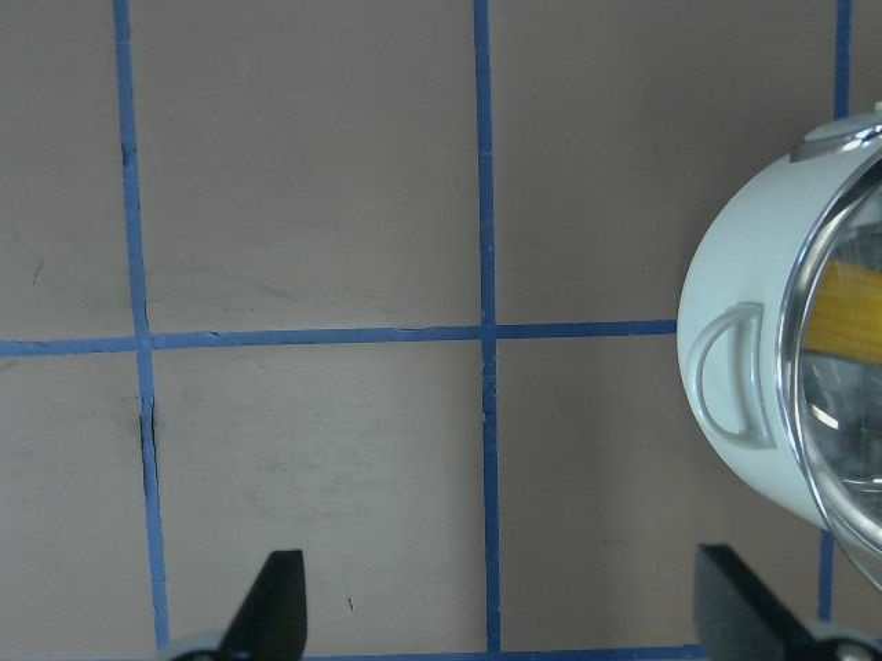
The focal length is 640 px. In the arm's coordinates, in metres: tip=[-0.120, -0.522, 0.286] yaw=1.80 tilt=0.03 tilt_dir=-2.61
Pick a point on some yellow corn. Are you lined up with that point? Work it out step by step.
Yellow corn: at (844, 329)
Going straight down, the gripper lands at: (466, 384)
Error right in the picture ≈ 0.206 m
Error up in the picture ≈ 0.043 m
Picture right, in the arm's axes = (cos(yaw), sin(yaw)) = (cos(1.80), sin(1.80)) = (-0.227, 0.974)
Picture up, in the arm's axes = (-sin(yaw), cos(yaw)) = (-0.974, -0.227)
Move = error right × picture right + error up × picture up = 0.206 × (-0.227, 0.974) + 0.043 × (-0.974, -0.227) = (-0.089, 0.191) m
Target = tip + move = (-0.120, -0.522) + (-0.089, 0.191) = (-0.209, -0.331) m
Length of the move = √((-0.089)² + 0.191²) = 0.211 m
Lined up (within 0.02 m)? 0.211 ≥ 0.02, so no
